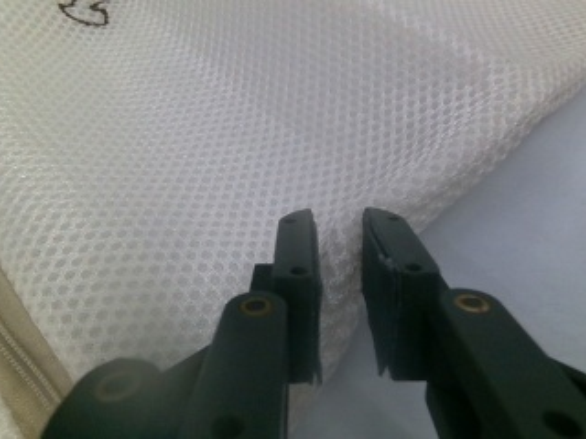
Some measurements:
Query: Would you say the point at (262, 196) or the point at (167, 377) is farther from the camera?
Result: point at (262, 196)
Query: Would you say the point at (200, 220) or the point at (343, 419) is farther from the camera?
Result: point at (200, 220)
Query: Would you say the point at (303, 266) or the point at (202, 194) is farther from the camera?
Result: point at (202, 194)
